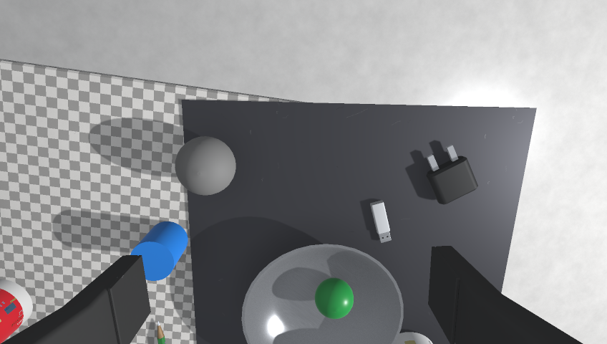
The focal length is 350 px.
* **the bowl located at (x=295, y=310) distance to camera:** 416 mm
* **the ball located at (x=205, y=165) camera range:** 314 mm
* **lens-to-USB stick located at (x=381, y=221) distance:** 387 mm
* **depth order the cylinder located at (x=161, y=249) vs the point at (x=265, y=328) - farther:** The point at (x=265, y=328)
* **closer: the point at (x=578, y=307) or the plug located at (x=451, y=177):** The plug located at (x=451, y=177)
* **the point at (x=550, y=82) depth (from camera):** 1157 mm
